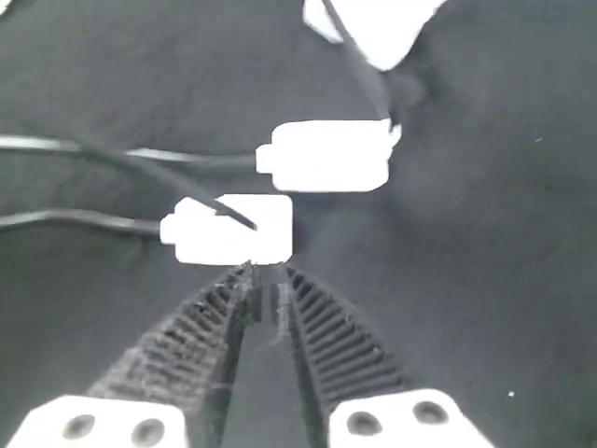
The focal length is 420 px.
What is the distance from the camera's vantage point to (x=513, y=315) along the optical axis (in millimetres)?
202

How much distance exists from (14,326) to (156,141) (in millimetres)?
107

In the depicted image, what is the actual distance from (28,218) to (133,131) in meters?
0.06

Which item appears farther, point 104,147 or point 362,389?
point 104,147

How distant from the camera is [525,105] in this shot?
0.664 feet

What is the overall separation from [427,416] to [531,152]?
16.7cm

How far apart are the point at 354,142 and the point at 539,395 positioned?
15.0 centimetres

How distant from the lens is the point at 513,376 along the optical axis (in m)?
0.20

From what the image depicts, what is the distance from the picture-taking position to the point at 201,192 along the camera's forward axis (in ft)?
0.62

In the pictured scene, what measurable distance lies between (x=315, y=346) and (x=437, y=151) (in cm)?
13.7

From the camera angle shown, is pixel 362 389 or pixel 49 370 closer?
pixel 362 389

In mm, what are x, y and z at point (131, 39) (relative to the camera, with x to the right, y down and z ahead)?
(-74, -82, 196)

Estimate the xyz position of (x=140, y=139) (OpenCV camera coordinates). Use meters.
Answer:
(-0.070, -0.036, 0.196)

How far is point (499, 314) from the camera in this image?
20.2 centimetres

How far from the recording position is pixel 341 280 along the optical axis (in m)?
0.20

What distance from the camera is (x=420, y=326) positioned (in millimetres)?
201

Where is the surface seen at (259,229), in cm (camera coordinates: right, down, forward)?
(-1.5, 0.5, 18.5)

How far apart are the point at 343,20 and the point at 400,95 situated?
4.3cm

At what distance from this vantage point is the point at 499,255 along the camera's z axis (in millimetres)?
202

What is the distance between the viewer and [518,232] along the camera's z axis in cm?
20.2

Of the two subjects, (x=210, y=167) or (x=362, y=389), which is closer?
(x=362, y=389)
